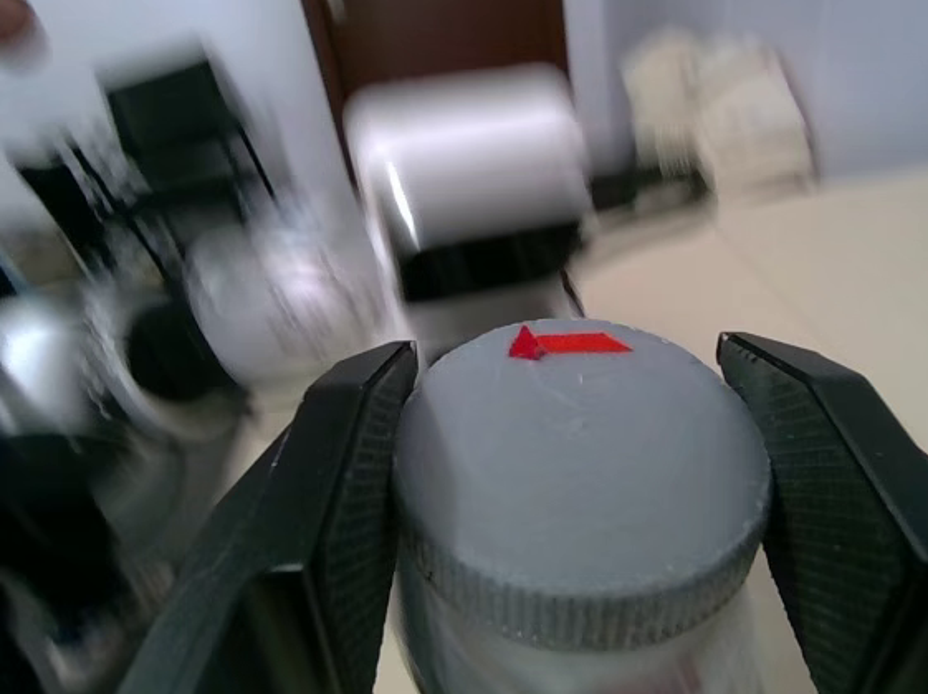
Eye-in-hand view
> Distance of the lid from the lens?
Close to 2.9 inches.
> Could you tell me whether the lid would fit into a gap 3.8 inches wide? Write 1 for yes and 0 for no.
1
